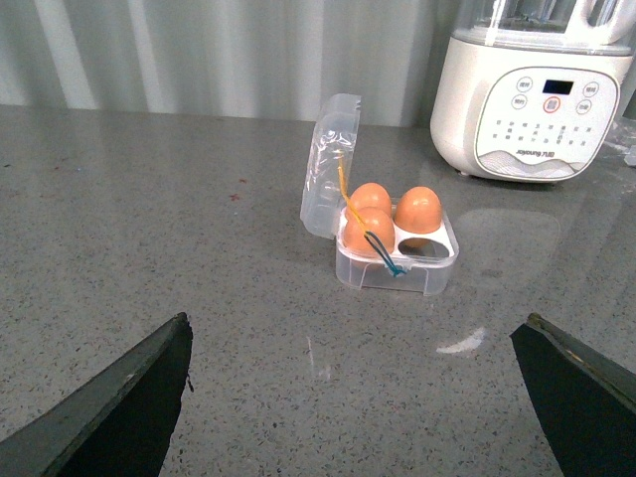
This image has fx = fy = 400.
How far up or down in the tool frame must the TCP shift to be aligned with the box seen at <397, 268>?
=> down: 101 millimeters
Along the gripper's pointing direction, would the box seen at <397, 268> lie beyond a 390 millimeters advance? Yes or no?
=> no
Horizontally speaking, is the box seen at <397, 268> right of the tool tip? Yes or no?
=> yes
